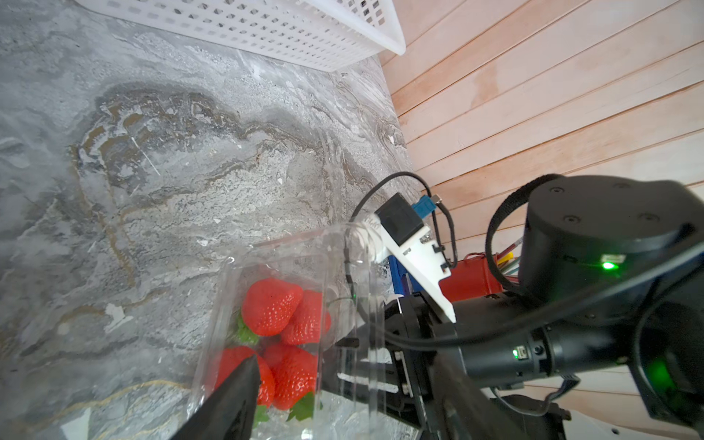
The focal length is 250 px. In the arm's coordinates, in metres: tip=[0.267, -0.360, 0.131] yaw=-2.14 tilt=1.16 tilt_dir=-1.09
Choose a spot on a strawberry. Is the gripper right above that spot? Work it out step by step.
Strawberry: pixel (267, 390)
Spot straight below the gripper: (215, 359)
Error right in the picture ≈ 0.023 m
Error up in the picture ≈ -0.016 m
Picture right, in the arm's axes = (cos(yaw), sin(yaw)) = (cos(-2.14), sin(-2.14)) = (-0.539, -0.842)
Picture up, in the arm's axes = (-sin(yaw), cos(yaw)) = (0.842, -0.539)
Move = error right * picture right + error up * picture up = 0.023 * (-0.539, -0.842) + (-0.016) * (0.842, -0.539) = (-0.026, -0.011) m
Target = tip + move = (0.267, -0.360) + (-0.026, -0.011) = (0.241, -0.371) m
Distance to move = sqrt((-0.026)^2 + (-0.011)^2) = 0.028 m
Lined up (within 0.02 m)? 0.028 >= 0.02, so no
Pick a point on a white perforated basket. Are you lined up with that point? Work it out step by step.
White perforated basket: pixel (319, 34)
Spot straight below the gripper: (215, 359)
Error right in the picture ≈ 0.010 m
Error up in the picture ≈ 0.271 m
Picture right, in the arm's axes = (cos(yaw), sin(yaw)) = (cos(-2.14), sin(-2.14)) = (-0.539, -0.842)
Picture up, in the arm's axes = (-sin(yaw), cos(yaw)) = (0.842, -0.539)
Move = error right * picture right + error up * picture up = 0.010 * (-0.539, -0.842) + 0.271 * (0.842, -0.539) = (0.223, -0.154) m
Target = tip + move = (0.267, -0.360) + (0.223, -0.154) = (0.490, -0.514) m
Distance to move = sqrt(0.223^2 + (-0.154)^2) = 0.271 m
Lined up (within 0.02 m)? 0.271 >= 0.02, so no
